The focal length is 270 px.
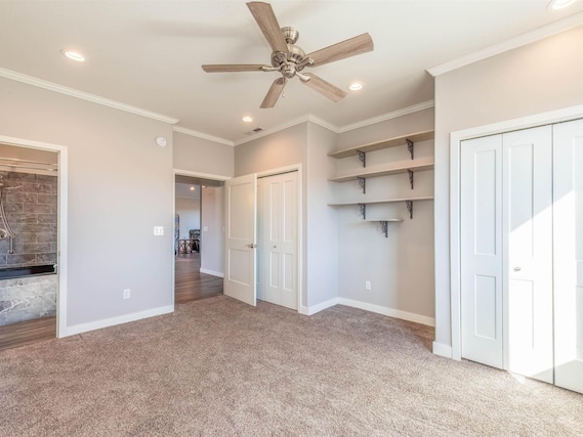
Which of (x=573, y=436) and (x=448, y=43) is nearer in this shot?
(x=573, y=436)

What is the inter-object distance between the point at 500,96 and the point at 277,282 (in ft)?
11.3

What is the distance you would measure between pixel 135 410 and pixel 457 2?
11.4 feet

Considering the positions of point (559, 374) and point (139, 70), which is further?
point (139, 70)

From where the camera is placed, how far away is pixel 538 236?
209 cm

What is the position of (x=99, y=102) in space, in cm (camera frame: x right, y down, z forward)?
(-226, -137, 331)

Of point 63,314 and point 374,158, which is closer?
point 63,314

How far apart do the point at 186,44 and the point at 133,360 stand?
9.15ft

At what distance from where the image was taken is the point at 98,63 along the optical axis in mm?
2583

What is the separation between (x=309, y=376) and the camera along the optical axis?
225 centimetres

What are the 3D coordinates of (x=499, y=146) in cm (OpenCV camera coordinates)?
(176, -60, 226)

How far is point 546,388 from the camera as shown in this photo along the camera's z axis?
200 centimetres

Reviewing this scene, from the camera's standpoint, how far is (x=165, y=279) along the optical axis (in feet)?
12.6

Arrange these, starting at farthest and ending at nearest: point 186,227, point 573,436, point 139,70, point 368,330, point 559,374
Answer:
point 186,227 → point 368,330 → point 139,70 → point 559,374 → point 573,436

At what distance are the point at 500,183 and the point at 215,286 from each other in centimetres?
488

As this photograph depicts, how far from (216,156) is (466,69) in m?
3.70

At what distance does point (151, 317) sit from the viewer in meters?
3.63

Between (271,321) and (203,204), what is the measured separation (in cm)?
437

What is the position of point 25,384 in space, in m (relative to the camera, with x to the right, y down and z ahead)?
(-2.04, 1.27, 2.17)

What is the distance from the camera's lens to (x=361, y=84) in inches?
114

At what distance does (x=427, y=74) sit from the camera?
265 centimetres

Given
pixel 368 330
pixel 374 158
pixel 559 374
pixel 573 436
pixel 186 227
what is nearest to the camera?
pixel 573 436

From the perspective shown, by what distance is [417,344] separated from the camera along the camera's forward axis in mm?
2781
